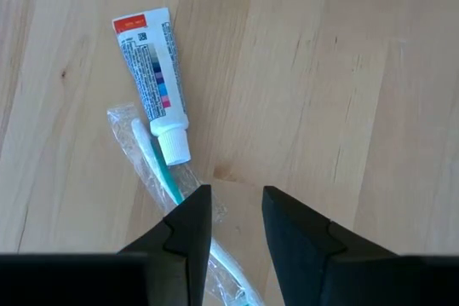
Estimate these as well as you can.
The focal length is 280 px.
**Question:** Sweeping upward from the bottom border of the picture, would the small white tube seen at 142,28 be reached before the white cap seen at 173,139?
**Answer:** no

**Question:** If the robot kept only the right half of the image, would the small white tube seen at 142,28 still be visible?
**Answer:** no

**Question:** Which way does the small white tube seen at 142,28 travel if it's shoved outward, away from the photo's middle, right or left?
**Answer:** left

